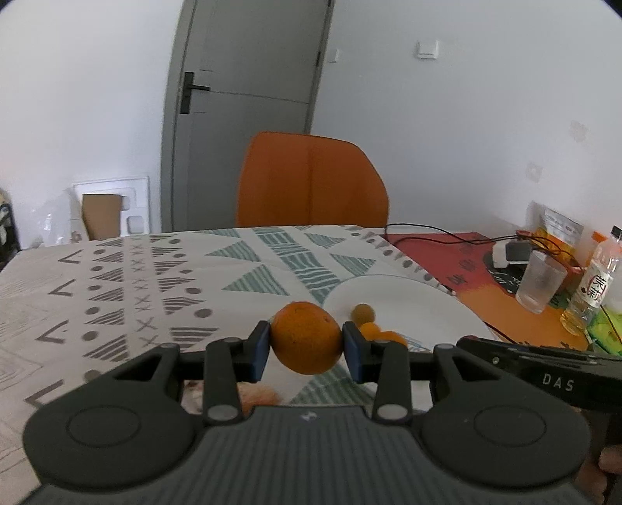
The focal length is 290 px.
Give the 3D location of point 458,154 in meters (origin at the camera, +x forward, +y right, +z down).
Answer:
(0.856, 0.513, -0.362)

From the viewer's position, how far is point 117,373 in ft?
0.226

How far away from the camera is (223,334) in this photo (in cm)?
26.7

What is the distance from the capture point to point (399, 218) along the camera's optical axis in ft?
3.784

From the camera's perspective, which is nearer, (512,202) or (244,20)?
(512,202)

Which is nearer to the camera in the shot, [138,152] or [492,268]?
[492,268]

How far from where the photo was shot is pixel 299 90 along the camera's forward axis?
4.946 ft

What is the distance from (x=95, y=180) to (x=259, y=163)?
3.823 feet

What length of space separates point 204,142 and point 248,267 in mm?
1311

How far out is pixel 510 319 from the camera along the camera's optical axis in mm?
390

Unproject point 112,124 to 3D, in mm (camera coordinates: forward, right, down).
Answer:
(1117, -1016, -696)

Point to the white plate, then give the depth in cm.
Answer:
(408, 307), 33.9 cm

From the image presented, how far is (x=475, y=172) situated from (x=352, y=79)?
0.849 metres

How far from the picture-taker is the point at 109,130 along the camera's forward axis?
1121 millimetres

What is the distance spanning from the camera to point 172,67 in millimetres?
1114

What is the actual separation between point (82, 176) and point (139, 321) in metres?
1.468

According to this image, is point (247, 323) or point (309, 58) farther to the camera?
point (309, 58)

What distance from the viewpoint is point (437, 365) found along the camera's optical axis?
85mm
